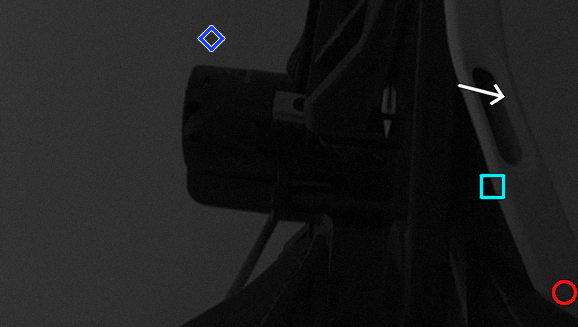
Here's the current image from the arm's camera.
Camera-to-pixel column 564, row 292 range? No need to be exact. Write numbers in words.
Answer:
eleven centimetres
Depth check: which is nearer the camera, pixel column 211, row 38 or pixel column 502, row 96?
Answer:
pixel column 502, row 96
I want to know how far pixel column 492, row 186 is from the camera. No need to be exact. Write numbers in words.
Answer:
twelve centimetres
